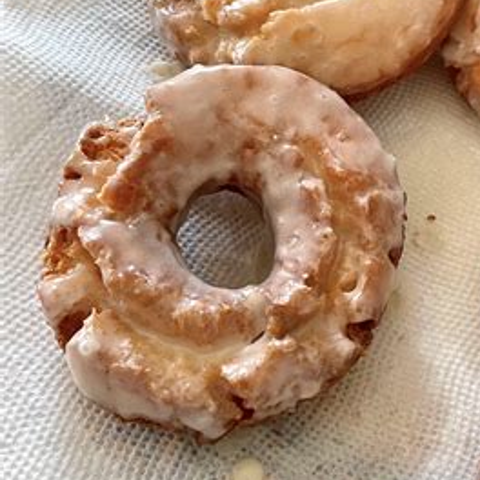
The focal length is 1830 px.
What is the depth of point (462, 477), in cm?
43.8
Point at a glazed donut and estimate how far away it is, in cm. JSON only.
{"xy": [200, 322], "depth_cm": 42.7}
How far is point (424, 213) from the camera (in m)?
0.480
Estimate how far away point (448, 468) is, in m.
0.439
